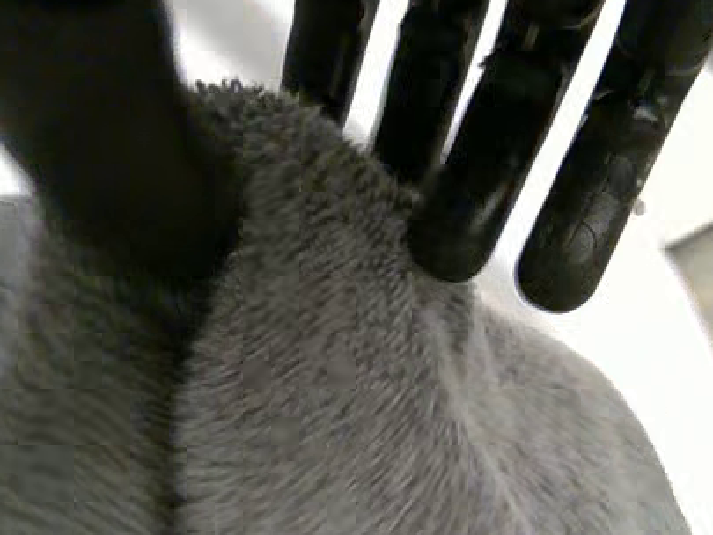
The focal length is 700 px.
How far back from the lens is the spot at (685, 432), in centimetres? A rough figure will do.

About 57 centimetres

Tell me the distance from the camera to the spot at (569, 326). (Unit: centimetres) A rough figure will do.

About 52 centimetres

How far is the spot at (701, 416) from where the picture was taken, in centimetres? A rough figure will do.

About 62 centimetres

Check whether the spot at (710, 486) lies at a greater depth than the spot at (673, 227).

No

